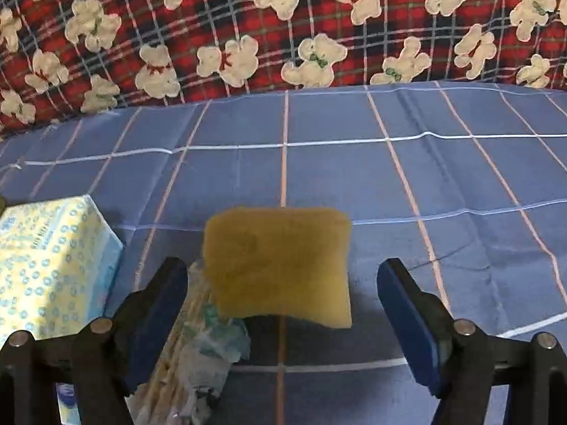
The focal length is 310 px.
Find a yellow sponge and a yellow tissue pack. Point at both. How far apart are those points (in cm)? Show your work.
Yellow sponge: at (278, 261), depth ≈ 11.1 cm
Yellow tissue pack: at (43, 273), depth ≈ 11.7 cm
Offset in the image plane ≈ 11.8 cm
Depth offset = 11.7 - 11.1 = 0.6 cm
Distance = √(offset in the image plane² + depth offset²) = √(11.8² + 0.6²) = 11.8 cm
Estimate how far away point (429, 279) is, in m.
0.157
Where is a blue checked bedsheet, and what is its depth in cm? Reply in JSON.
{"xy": [508, 197], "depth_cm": 19.3}
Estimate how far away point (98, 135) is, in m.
0.320
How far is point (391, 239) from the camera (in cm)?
18.3
